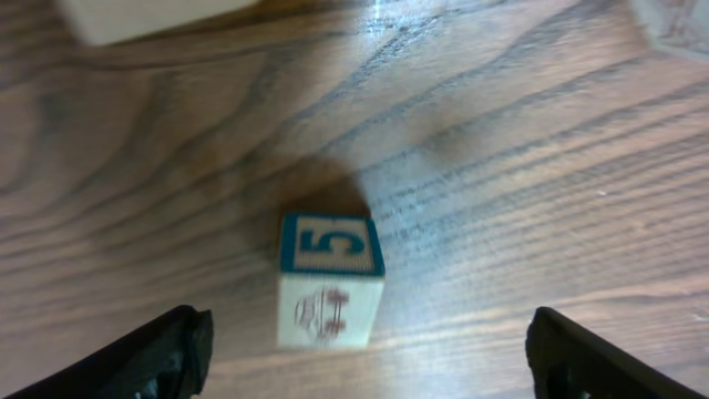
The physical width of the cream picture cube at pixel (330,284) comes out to 3 cm.
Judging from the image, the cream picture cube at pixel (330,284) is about 4 cm long.
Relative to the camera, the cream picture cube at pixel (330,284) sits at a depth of 10 cm.
